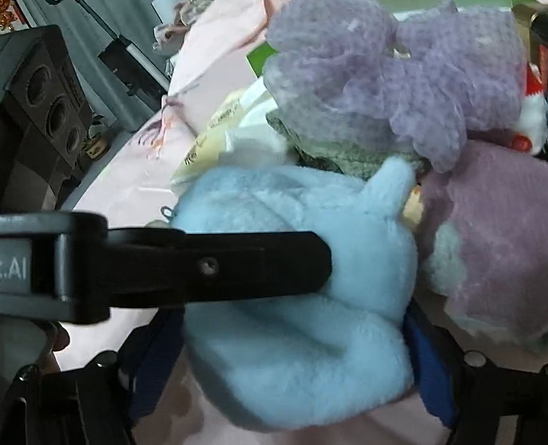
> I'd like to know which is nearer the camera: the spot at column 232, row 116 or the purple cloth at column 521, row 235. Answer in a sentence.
The purple cloth at column 521, row 235 is closest.
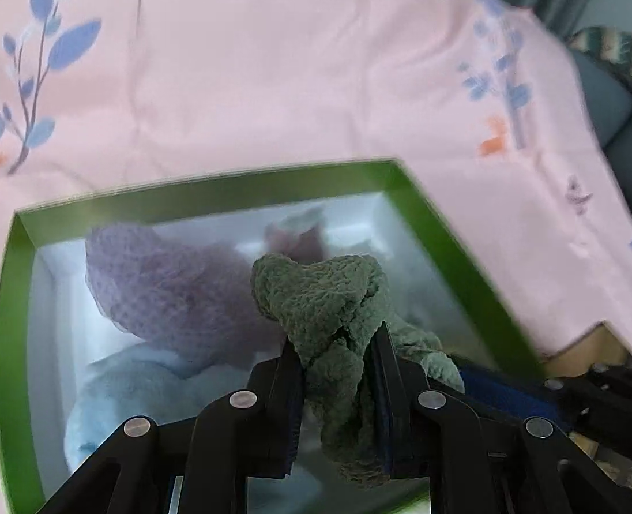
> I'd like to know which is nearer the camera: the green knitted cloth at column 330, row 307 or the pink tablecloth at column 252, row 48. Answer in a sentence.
The green knitted cloth is closest.
